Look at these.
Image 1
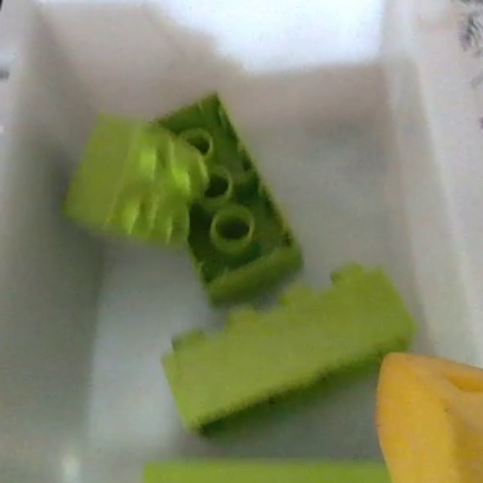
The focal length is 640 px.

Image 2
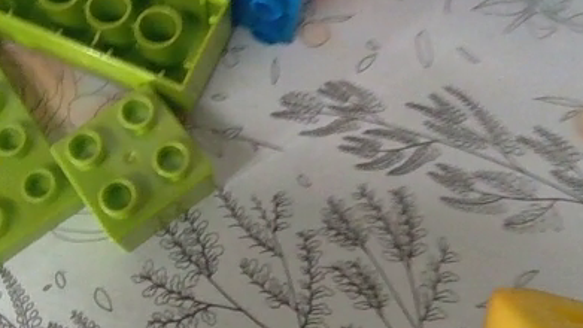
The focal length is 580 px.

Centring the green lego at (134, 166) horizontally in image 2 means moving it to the right.
